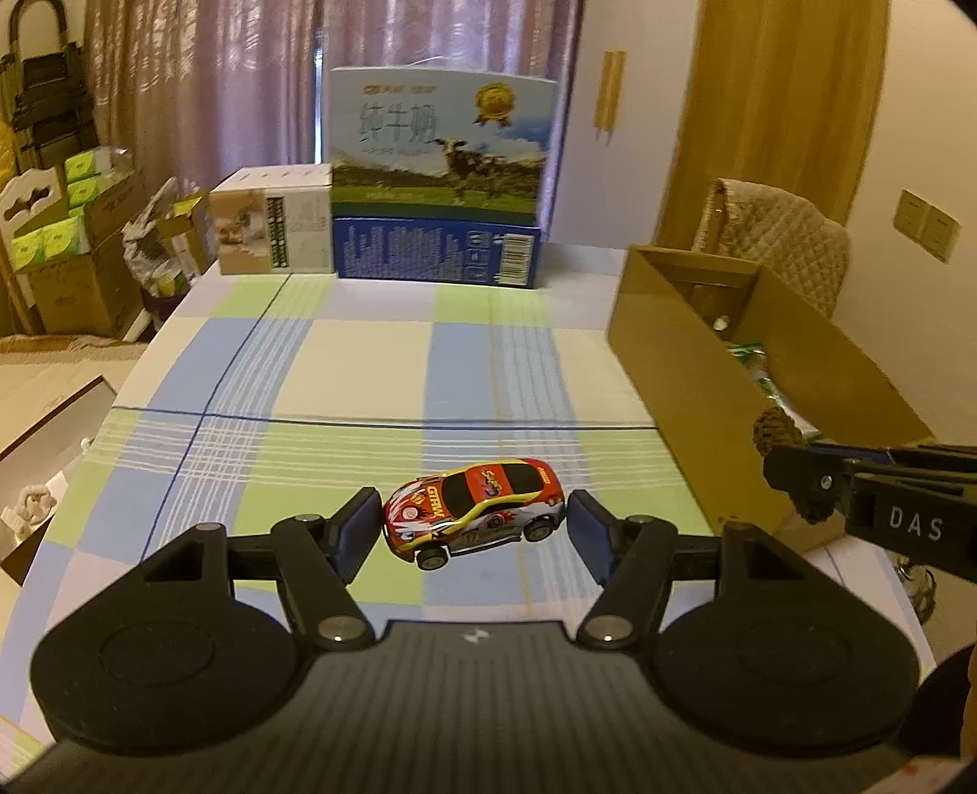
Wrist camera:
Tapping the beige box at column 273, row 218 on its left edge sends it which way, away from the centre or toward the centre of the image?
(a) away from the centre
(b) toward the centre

b

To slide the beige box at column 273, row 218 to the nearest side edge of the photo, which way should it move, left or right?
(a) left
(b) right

a

